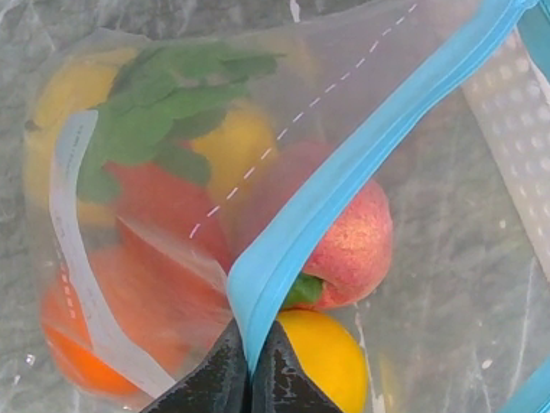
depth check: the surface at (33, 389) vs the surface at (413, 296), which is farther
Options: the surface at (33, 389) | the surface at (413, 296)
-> the surface at (413, 296)
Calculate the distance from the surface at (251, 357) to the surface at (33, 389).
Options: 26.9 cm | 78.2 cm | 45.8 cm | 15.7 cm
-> 26.9 cm
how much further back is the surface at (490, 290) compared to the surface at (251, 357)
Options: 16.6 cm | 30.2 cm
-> 30.2 cm
